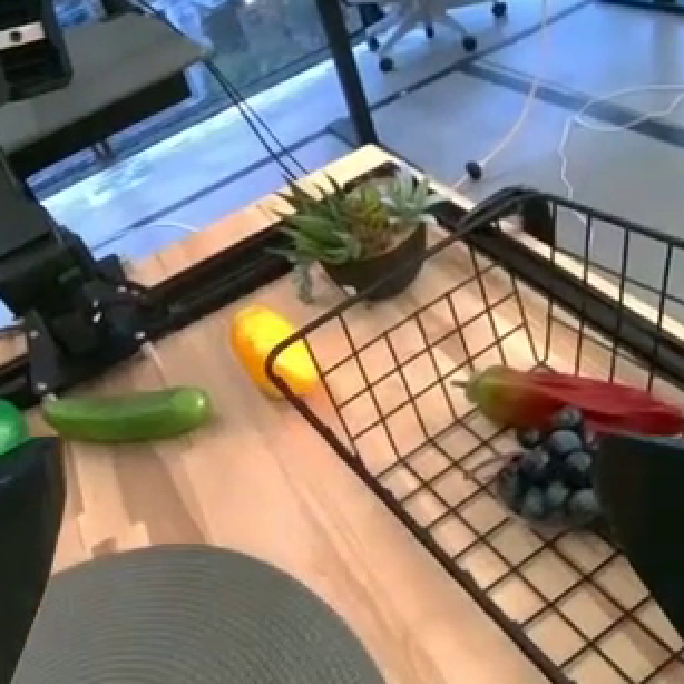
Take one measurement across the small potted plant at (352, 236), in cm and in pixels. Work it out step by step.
Actual size: about 11.6 cm
Endpoints: (288, 238), (424, 234)
Size in pixels = sqrt((424 - 288)^2 + (238 - 234)^2) = 136 px
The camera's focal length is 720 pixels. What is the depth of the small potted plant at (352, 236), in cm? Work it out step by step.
Depth = focal length * actual size / size in pixels = 720 * 11.6 / 136 = 61.4 cm
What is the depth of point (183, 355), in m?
0.691
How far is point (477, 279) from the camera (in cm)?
62.1
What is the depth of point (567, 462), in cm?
41.3
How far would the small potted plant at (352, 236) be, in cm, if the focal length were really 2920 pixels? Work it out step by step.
Depth = focal length * actual size / size in pixels = 2920 * 11.6 / 136 = 249.1 cm
